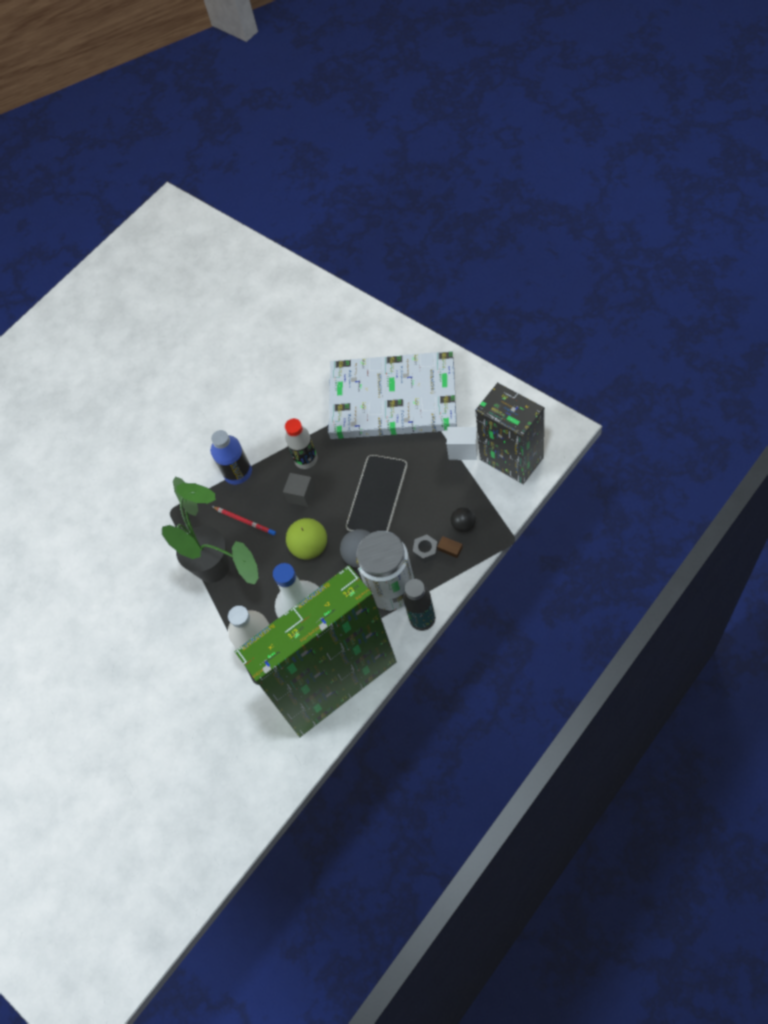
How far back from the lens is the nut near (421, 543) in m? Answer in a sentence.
The nut near (421, 543) appears at a camera distance of 1.75 m.
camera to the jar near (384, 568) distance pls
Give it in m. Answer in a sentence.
The range from the camera to the jar near (384, 568) is 1.58 m.
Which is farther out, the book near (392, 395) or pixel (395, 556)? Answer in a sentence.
Comparing the book near (392, 395) with pixel (395, 556), the object at greater depth is the book near (392, 395).
